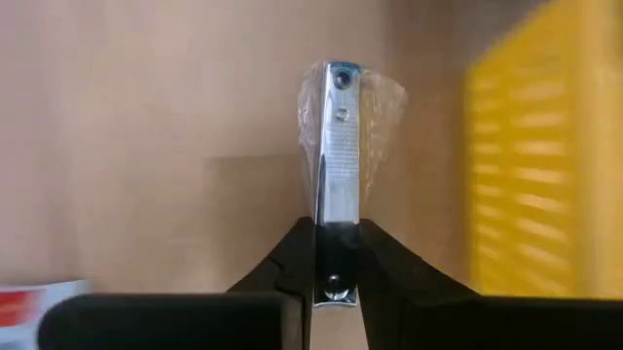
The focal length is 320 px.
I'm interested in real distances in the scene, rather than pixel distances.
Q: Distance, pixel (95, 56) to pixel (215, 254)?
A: 76 millimetres.
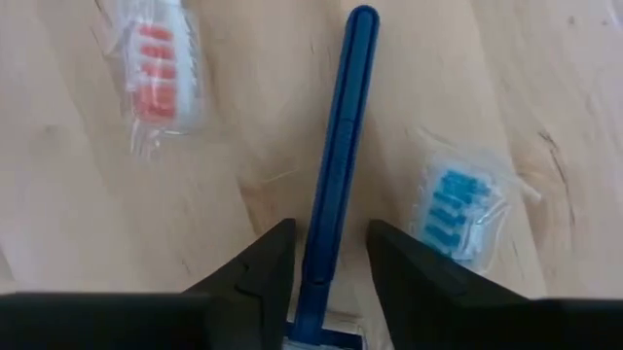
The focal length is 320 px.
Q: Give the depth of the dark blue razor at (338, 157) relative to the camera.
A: 90 millimetres.
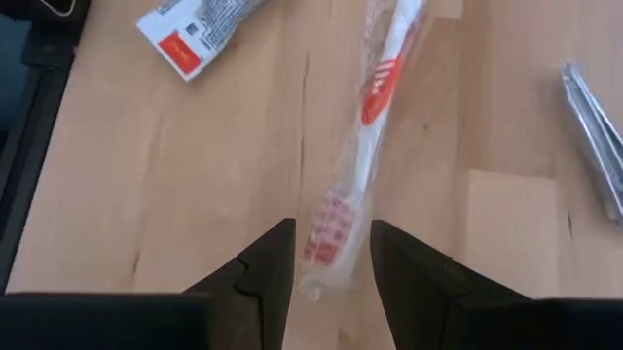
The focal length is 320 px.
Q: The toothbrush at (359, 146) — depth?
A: 141 millimetres.
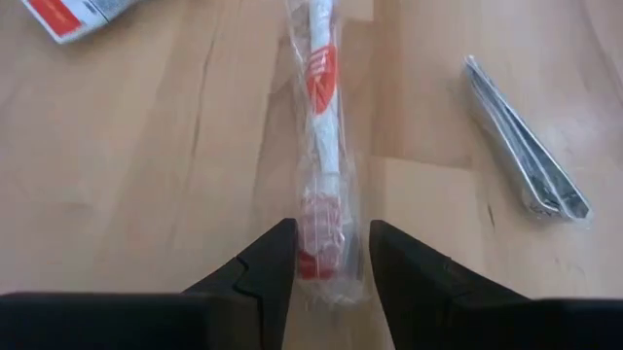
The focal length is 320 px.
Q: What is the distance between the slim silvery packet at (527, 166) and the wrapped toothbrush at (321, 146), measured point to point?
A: 84 millimetres.
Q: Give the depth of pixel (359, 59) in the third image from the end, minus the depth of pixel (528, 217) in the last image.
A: -42 millimetres.
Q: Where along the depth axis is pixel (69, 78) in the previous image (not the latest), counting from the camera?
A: 159 millimetres.
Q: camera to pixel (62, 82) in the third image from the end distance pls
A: 110 millimetres.
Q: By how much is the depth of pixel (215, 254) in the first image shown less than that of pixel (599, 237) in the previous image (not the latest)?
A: 28 millimetres.
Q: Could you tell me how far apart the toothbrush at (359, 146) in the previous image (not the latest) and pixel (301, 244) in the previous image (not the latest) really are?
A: 51 millimetres.
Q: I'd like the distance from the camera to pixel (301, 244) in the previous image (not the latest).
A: 141 millimetres.
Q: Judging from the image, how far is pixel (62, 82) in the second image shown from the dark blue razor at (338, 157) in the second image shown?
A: 101 millimetres.
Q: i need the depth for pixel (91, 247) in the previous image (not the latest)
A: 143 millimetres.
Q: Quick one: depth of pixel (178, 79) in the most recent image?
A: 134 millimetres.
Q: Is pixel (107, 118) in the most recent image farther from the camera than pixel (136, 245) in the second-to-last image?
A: No.
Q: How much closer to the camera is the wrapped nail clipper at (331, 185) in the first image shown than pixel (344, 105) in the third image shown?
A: 50 millimetres.
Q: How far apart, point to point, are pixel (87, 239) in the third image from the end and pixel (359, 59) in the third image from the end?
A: 116 millimetres.
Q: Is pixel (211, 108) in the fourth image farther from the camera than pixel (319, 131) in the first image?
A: Yes.
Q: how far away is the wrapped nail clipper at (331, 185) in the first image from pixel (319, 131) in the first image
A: 19 millimetres.
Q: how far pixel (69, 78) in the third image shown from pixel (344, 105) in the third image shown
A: 140 millimetres.
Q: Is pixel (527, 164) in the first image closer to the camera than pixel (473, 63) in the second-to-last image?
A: Yes.
